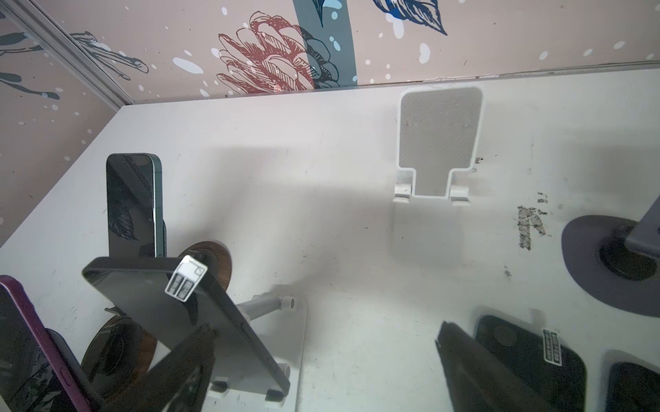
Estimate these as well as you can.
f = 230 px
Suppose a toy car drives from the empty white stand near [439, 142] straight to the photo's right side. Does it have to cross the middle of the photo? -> No.
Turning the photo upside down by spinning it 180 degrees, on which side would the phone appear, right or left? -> Right.
